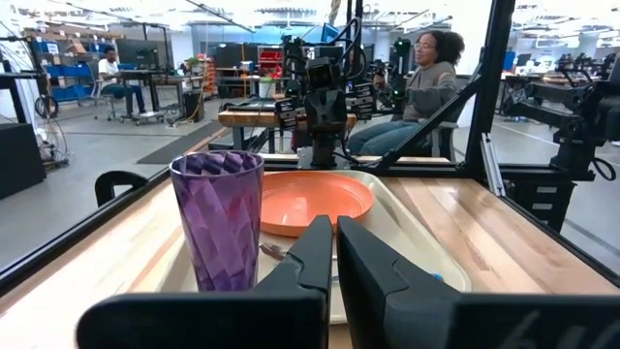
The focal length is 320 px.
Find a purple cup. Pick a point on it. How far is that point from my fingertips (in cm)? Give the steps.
Where the fingertips would meet: pixel (341, 231), depth ≈ 11.0 cm
Purple cup: pixel (216, 177), depth ≈ 26.9 cm
Forward = object depth - fingertip depth = 26.9 - 11.0 = 15.9 cm
Right of the fingertips ≈ -9.2 cm
Down from the fingertips ≈ -1.8 cm
Distance = sqrt(forward^2 + right^2 + down^2) = sqrt(15.9^2 + (-9.2)^2 + (-1.8)^2) = 18.5 cm
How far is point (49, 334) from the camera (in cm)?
30.2
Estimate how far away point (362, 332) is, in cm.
7.2
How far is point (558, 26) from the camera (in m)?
4.360
